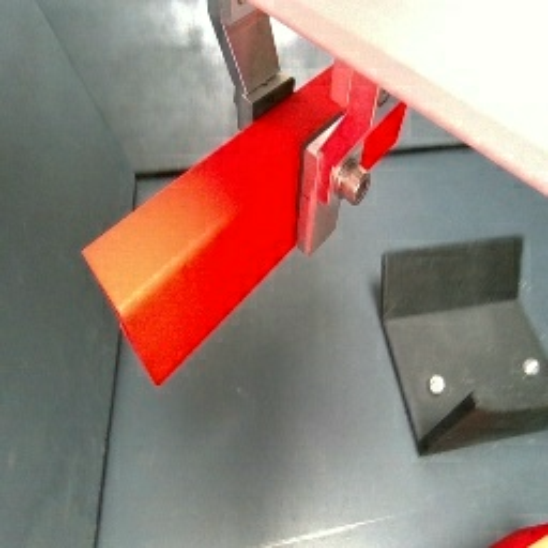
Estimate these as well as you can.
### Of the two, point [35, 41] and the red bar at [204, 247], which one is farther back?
point [35, 41]

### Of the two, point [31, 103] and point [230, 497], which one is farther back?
point [31, 103]

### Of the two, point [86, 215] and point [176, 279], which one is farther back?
point [86, 215]

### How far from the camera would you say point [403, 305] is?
26.3 centimeters

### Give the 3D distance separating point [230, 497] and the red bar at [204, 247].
14.8 centimeters

